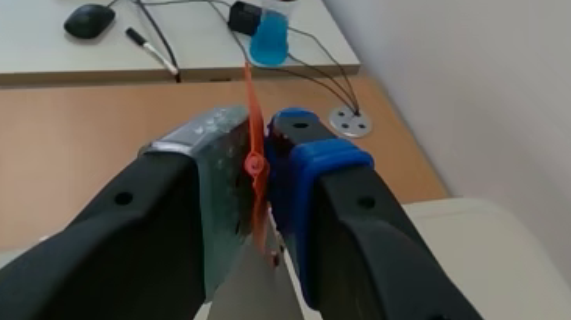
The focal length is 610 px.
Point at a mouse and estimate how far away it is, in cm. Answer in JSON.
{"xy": [89, 19], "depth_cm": 101.7}
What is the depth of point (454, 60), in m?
0.932
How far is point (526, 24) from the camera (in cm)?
79.3
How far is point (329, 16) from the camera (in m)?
1.256
